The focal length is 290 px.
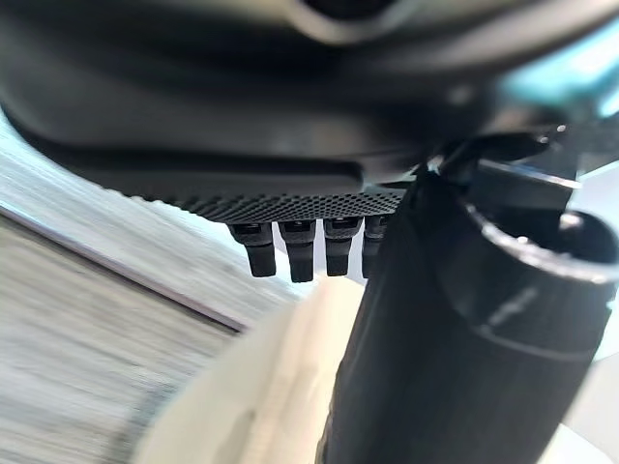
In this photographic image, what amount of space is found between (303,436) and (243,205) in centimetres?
19.3

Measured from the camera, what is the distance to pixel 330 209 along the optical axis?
0.289 feet

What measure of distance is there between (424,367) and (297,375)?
19.7 cm

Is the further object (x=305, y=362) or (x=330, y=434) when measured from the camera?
(x=305, y=362)

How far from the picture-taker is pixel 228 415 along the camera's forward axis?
23.8cm

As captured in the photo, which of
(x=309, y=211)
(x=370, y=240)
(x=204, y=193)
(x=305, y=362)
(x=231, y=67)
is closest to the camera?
(x=231, y=67)

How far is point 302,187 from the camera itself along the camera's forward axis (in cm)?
6.5

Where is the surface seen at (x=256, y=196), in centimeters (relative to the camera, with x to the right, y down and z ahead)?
(-1.7, -1.2, 7.3)

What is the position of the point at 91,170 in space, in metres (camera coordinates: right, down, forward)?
(-0.048, -0.015, 0.060)

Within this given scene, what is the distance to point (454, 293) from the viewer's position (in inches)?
2.11

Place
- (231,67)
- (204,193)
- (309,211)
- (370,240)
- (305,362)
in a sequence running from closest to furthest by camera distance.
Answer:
(231,67) → (204,193) → (309,211) → (370,240) → (305,362)

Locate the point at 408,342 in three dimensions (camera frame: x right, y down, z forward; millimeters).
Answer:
(18, 21, 62)

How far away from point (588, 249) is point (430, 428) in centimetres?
4.7

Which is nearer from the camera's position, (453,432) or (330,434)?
(453,432)

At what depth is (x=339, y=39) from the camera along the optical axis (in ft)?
0.132

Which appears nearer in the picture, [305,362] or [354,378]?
[354,378]

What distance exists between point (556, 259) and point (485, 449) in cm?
4.2

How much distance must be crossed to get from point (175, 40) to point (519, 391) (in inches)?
3.24

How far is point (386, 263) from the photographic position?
6.7cm

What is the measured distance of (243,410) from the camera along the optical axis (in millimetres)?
229

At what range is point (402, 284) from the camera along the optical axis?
0.202 feet

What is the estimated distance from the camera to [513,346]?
0.052 metres
